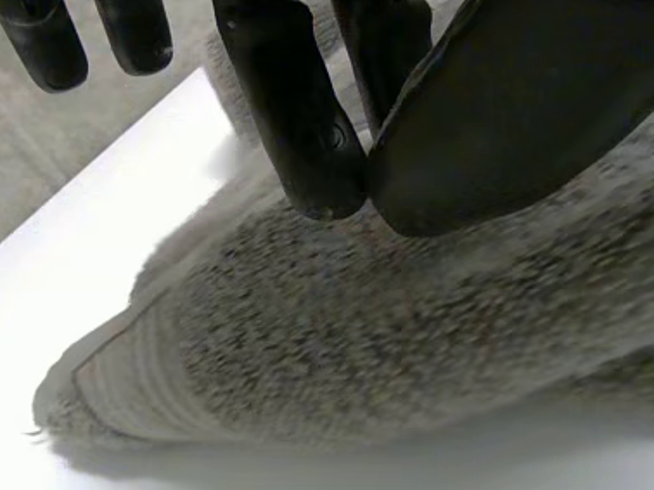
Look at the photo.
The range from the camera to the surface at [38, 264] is 0.434 meters.
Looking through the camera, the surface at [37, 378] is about 0.322 meters away.
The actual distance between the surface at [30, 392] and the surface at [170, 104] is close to 0.315 meters.
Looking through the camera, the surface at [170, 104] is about 0.570 meters away.
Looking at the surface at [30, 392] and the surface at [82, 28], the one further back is the surface at [82, 28].
